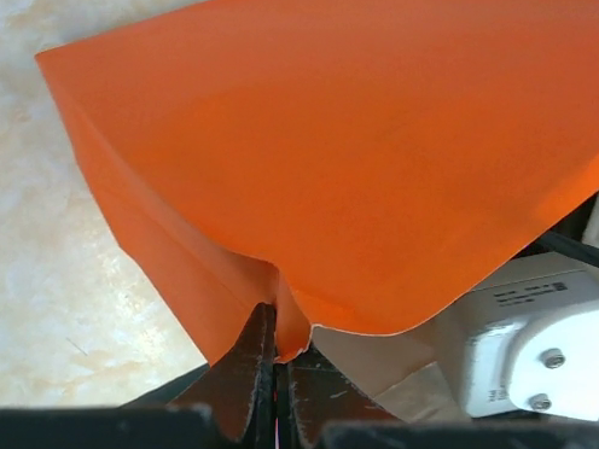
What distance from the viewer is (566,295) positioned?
5.45 inches

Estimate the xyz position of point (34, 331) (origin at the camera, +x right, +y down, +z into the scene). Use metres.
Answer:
(-0.184, 0.074, 0.349)

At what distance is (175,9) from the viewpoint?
35.1cm

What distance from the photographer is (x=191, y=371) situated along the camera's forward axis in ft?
1.325

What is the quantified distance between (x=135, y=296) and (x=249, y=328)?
10.99 inches

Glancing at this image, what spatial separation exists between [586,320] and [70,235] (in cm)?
31.5

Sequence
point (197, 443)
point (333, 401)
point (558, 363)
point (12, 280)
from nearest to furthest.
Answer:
point (197, 443) → point (333, 401) → point (558, 363) → point (12, 280)

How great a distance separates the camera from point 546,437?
3.2 cm

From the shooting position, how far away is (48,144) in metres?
0.333

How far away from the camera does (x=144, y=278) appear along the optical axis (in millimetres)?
372

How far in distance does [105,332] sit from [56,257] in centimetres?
6.5

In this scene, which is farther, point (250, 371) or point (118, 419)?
point (250, 371)

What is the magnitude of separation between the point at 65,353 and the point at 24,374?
3.1cm

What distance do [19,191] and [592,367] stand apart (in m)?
0.327

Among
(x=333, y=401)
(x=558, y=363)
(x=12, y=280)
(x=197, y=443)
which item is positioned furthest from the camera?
(x=12, y=280)

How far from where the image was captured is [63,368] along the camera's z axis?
0.362 m

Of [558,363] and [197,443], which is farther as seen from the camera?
[558,363]

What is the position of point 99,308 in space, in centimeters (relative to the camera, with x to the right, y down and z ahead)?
(-14.3, 6.0, 36.5)

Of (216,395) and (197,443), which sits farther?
(216,395)

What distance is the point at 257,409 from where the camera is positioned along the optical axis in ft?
0.241

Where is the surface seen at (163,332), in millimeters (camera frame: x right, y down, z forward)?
(-103, 82, 388)

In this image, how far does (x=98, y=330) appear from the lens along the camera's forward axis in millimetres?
367
